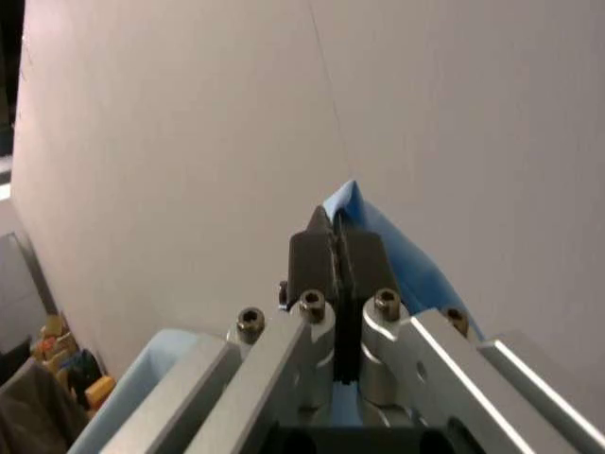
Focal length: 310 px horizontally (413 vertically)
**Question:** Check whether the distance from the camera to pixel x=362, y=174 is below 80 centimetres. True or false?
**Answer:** True.

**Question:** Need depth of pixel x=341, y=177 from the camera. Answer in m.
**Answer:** Somewhere near 0.55 metres.

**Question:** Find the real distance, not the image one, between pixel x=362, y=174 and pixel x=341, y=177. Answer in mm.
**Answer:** Approximately 39 millimetres.

